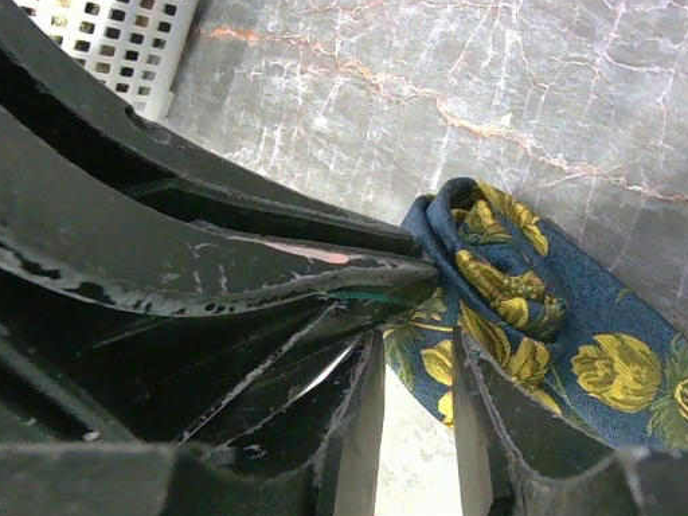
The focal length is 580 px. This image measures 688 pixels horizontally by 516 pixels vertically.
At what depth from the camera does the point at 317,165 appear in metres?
0.271

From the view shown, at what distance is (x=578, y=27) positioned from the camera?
0.171 m

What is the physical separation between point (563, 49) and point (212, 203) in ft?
0.406

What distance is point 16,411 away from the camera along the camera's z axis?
0.075 metres

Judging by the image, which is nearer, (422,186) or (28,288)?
(28,288)

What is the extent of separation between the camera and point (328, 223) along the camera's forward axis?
0.434ft

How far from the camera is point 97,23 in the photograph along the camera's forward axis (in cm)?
33.0

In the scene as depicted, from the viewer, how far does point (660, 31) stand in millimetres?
151

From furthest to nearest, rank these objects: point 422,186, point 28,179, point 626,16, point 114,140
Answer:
point 422,186
point 626,16
point 114,140
point 28,179

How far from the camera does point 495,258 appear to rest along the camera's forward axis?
0.504 ft

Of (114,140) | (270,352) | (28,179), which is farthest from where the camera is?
(270,352)

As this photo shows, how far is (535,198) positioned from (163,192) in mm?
118

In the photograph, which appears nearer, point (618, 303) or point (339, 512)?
point (339, 512)

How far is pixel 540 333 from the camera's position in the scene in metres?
0.145

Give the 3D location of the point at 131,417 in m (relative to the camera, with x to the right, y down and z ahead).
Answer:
(-0.036, 0.028, 0.105)

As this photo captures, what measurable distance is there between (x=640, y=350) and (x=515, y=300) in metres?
0.035

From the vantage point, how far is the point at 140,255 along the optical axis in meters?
0.082

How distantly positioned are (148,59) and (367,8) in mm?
168

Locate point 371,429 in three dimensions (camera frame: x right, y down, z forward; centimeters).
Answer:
(0.5, 3.2, 10.6)

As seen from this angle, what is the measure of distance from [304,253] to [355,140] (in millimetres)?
141

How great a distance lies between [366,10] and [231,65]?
0.114 m

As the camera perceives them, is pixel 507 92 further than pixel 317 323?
Yes

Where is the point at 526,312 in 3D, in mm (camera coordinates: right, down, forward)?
(46, 14, 141)
